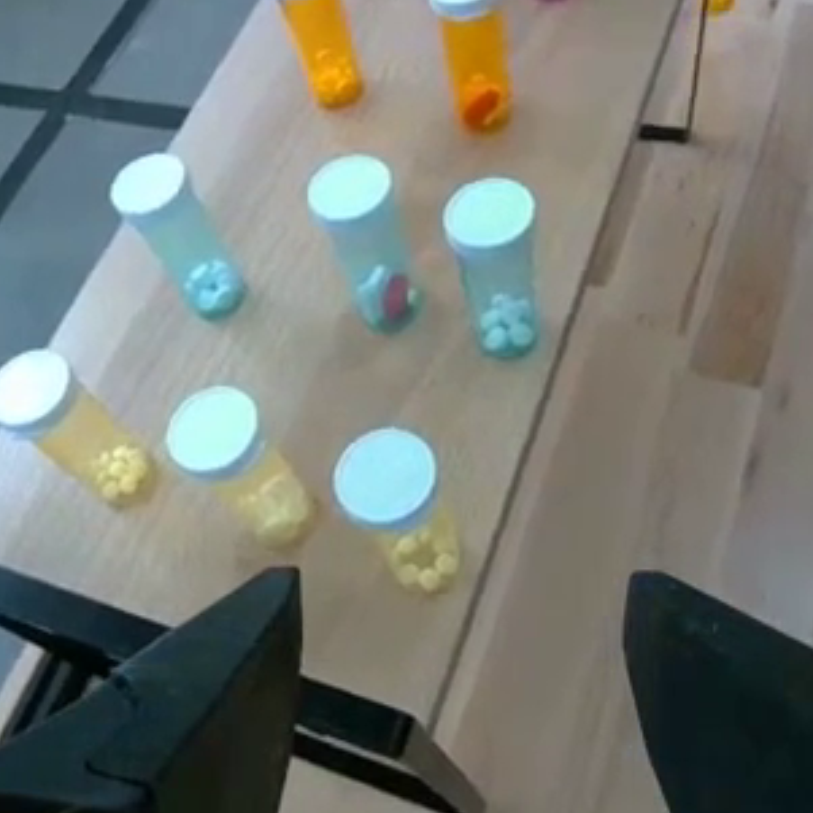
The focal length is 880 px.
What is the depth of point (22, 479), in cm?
32.2
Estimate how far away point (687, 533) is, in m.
0.413
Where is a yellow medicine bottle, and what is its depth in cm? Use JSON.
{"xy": [44, 409], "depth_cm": 25.5}
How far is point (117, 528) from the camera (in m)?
0.304
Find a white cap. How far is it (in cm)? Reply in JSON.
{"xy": [384, 468], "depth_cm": 22.2}
